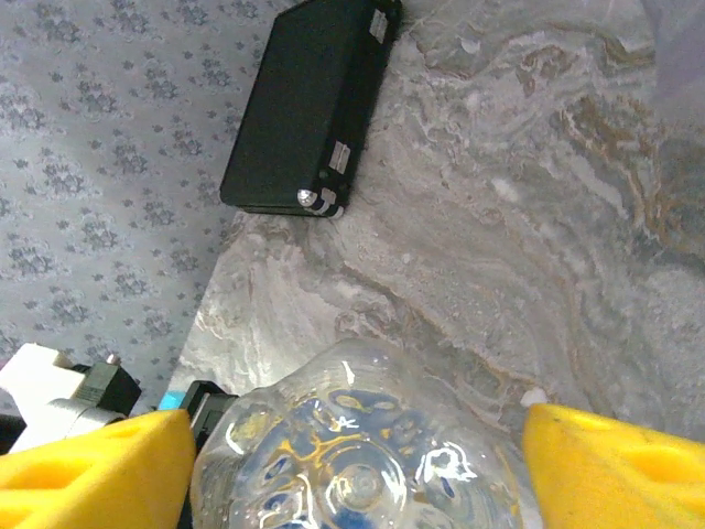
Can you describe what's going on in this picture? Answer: Two yellow gripper fingers are on either side of a clear, shiny object at the bottom of the view. Beyond them is a grey and brown marbled surface with a black case that has silver metal fittings. A grey-blue floral patterned surface fills the left side, with some white and black equipment at the lower left.
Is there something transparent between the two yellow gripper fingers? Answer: Yes, a clear, shiny object sits between the yellow fingers.
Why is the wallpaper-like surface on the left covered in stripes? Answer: It isn't striped; it has a repeating floral pattern.
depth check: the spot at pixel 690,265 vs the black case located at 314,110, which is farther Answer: The black case located at 314,110
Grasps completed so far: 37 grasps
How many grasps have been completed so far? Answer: 37 grasps
